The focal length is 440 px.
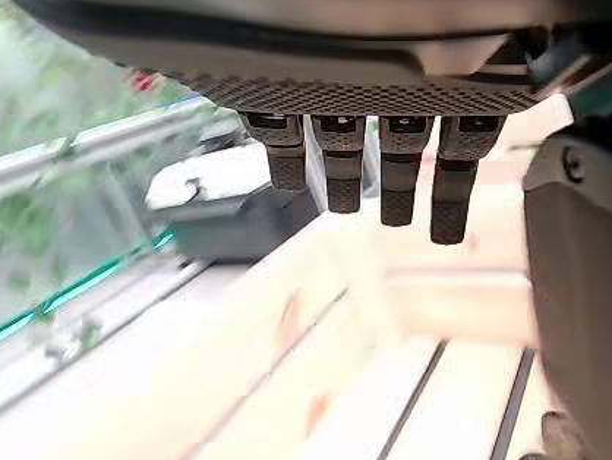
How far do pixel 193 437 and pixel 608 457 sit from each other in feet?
0.781

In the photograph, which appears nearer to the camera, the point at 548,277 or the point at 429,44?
the point at 429,44

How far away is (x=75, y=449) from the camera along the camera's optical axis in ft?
0.715

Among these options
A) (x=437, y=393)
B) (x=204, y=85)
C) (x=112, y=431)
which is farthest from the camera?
(x=437, y=393)

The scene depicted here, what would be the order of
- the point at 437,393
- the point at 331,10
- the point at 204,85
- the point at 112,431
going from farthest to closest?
the point at 437,393 > the point at 112,431 > the point at 204,85 > the point at 331,10

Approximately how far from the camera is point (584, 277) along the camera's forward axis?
0.067 m

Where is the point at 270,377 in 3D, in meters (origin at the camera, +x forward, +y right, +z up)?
(0.312, -0.024, -0.102)

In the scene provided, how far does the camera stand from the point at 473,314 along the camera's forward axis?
356 mm

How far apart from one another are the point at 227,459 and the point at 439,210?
0.221m

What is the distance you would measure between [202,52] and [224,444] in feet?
0.891

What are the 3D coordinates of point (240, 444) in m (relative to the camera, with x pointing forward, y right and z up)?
(0.289, -0.041, -0.138)

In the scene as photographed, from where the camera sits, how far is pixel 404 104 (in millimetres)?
77

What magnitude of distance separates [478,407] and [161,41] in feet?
1.029

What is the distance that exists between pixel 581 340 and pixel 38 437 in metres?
0.224

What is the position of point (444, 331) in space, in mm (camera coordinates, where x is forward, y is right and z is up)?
(375, 122, -89)

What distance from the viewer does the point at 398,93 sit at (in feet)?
0.235

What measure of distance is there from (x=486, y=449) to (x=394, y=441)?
6.4 cm

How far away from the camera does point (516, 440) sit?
0.264 metres

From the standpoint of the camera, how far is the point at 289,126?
132 mm

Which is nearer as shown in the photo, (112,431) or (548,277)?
(548,277)

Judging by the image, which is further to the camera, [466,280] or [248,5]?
[466,280]

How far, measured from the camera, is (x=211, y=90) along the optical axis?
7.6 centimetres

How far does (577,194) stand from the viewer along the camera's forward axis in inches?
2.50
